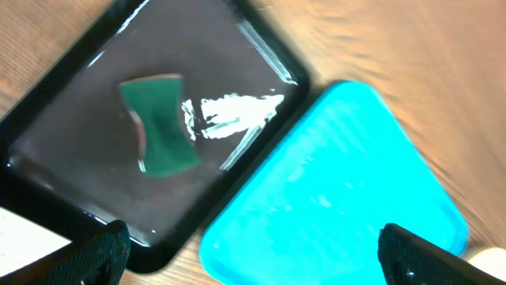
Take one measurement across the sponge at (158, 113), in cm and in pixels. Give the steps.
True size ≈ 9.2 cm
Edges: (149, 76), (173, 174)
Apparent size = sqrt((173 - 149)^2 + (174 - 76)^2) = 101 px
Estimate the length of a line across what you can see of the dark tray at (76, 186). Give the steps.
True size ≈ 20.6 cm
Edges: (68, 51), (226, 200)
Apparent size = sqrt((226 - 68)^2 + (200 - 51)^2) = 217 px
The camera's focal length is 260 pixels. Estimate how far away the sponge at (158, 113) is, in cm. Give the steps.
Depth = focal length * true size / apparent size = 260 * 9.2 / 101 = 23.7 cm
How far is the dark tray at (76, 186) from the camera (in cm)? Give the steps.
Depth = focal length * true size / apparent size = 260 * 20.6 / 217 = 24.7 cm
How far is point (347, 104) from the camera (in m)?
0.330
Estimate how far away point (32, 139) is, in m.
0.230
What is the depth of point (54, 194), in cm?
24.5
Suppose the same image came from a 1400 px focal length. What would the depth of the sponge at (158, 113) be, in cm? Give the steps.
Depth = focal length * true size / apparent size = 1400 * 9.2 / 101 = 127.5 cm
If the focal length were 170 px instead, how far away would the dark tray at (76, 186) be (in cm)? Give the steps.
Depth = focal length * true size / apparent size = 170 * 20.6 / 217 = 16.1 cm
